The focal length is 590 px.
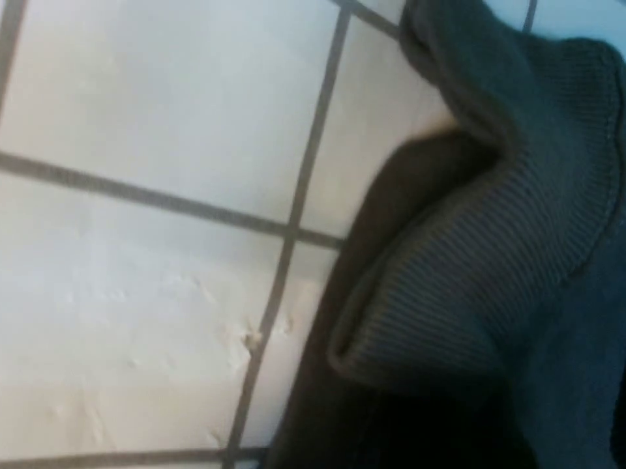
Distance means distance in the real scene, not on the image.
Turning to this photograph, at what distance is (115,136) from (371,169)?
4.6 centimetres

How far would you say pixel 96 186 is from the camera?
81mm

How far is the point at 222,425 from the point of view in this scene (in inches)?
3.78

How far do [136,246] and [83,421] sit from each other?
0.026m

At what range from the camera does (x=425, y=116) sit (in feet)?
0.370

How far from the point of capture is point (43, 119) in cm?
7.7

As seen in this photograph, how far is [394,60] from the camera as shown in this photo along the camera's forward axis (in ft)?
0.351

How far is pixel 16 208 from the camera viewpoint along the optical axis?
76 mm

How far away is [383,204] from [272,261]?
2.4cm

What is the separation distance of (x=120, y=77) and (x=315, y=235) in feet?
0.131

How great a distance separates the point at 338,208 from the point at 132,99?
39mm

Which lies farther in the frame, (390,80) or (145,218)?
(390,80)

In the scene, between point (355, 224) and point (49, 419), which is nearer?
point (49, 419)

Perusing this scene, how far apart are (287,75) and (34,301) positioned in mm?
50

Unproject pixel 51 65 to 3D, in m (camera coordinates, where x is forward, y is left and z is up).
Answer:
(0.077, 0.034, 0.022)

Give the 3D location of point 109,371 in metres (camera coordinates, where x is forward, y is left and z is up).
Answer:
(0.085, 0.029, -0.020)

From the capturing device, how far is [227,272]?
0.093 m

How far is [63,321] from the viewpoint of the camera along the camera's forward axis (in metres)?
0.081

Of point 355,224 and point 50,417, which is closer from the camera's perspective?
point 50,417

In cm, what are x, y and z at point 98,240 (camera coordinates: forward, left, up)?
(8.2, 3.0, -0.1)

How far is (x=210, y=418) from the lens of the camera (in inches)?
3.73
